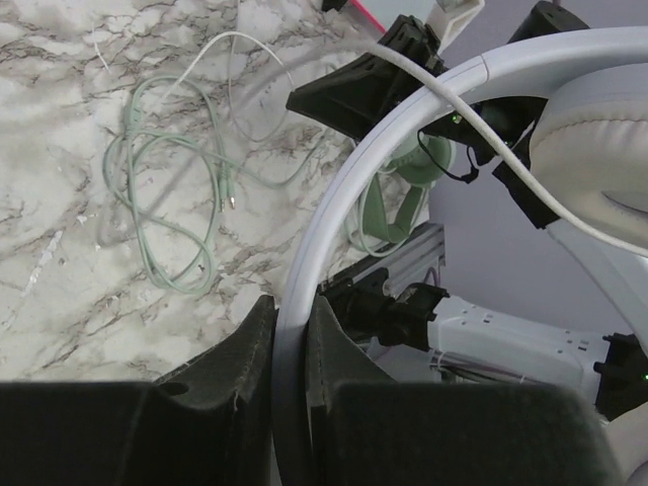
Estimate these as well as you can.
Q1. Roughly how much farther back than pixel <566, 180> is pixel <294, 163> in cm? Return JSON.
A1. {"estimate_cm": 41.9}

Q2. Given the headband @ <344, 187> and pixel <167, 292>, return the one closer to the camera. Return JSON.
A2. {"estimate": "headband @ <344, 187>"}

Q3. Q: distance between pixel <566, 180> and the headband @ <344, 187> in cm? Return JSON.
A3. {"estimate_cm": 7.0}

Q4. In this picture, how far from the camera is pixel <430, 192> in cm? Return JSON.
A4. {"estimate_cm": 88.4}

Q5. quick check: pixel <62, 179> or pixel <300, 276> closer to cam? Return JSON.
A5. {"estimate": "pixel <300, 276>"}

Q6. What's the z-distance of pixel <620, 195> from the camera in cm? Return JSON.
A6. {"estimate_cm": 12.9}

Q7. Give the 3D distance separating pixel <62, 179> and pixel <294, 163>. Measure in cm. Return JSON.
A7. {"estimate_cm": 27.4}

